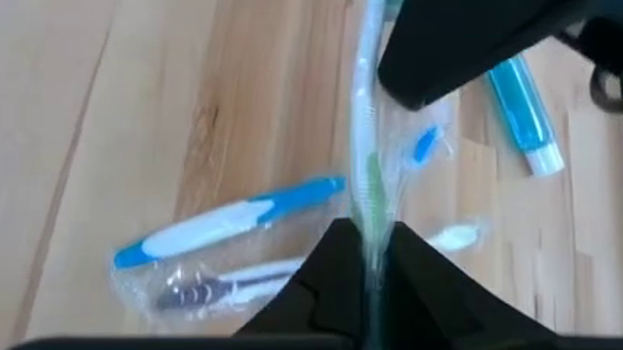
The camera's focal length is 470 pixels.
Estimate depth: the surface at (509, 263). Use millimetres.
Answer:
318 mm
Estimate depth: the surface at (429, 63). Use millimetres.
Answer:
103 mm
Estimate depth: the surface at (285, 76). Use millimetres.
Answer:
252 mm
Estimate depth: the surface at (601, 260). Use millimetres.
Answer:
378 mm
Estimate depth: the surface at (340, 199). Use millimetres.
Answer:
255 mm
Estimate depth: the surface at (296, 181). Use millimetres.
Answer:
244 mm
